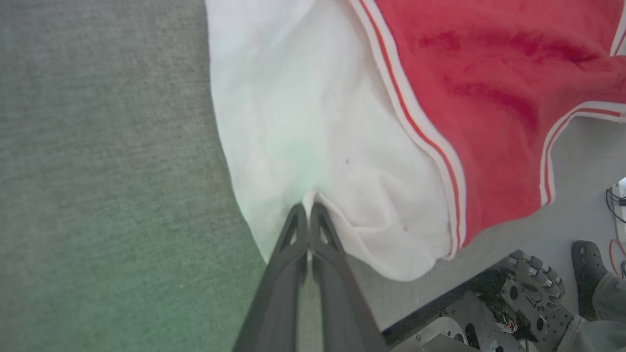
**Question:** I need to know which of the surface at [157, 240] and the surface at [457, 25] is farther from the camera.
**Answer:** the surface at [457, 25]

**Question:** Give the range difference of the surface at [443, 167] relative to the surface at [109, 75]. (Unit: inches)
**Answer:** 1.3 inches

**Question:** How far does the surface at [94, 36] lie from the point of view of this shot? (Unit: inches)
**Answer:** 3.1 inches

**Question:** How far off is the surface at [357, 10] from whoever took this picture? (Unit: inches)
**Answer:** 3.9 inches

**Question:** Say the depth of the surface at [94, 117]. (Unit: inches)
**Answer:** 3.1 inches

